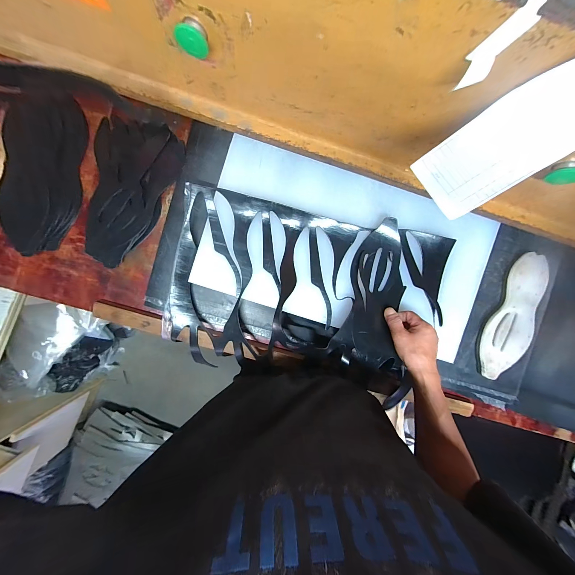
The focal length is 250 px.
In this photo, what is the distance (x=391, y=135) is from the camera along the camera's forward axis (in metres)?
0.38

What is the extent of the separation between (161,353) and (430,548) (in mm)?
1535

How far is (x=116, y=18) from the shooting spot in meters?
0.32

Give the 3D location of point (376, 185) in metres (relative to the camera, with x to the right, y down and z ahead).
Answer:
(0.186, -0.214, 0.521)

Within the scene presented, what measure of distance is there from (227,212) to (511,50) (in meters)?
0.43

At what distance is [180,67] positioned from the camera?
366 mm

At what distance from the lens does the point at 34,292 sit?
0.52 metres

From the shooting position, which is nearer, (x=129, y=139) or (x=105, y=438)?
(x=129, y=139)

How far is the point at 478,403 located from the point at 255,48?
813 mm

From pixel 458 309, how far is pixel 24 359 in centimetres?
155.2

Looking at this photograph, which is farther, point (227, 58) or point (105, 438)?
point (105, 438)

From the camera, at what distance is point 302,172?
512 mm

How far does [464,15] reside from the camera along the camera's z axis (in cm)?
21.2

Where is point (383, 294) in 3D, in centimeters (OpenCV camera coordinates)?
(20.5, 1.4, 52.7)

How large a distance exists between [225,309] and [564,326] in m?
0.79

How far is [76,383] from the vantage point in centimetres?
115.6

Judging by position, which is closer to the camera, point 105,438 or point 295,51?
point 295,51

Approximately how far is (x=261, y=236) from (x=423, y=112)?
0.32 meters

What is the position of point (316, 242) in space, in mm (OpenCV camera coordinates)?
(61, -93, 516)

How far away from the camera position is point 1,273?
51.2 centimetres

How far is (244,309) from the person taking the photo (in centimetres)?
54.8

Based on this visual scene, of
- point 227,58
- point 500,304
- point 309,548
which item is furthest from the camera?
point 500,304

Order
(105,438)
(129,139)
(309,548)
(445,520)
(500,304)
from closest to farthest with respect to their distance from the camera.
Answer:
(309,548), (445,520), (129,139), (500,304), (105,438)
